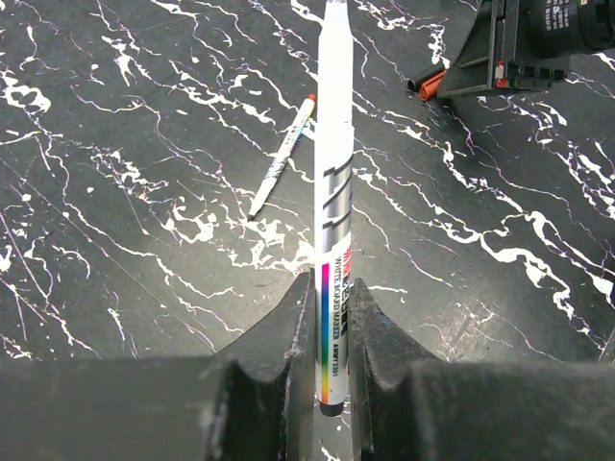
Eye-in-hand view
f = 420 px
<question>Find the distance between pixel (468, 49) and the camera.</question>
<answer>0.341 meters.</answer>
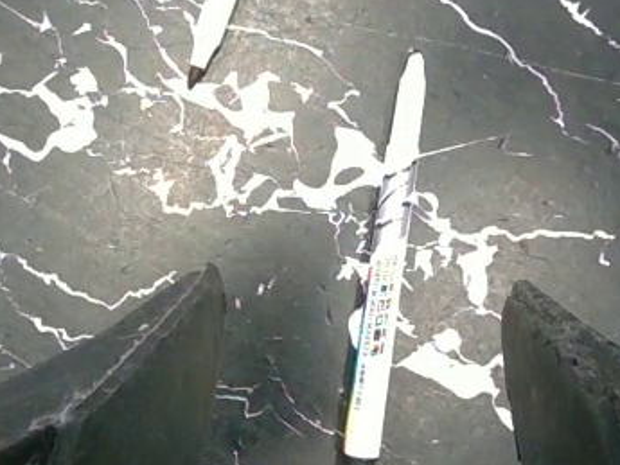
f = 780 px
<question>Find the distance between pixel (389, 17) and the camera.</question>
<answer>0.239 meters.</answer>
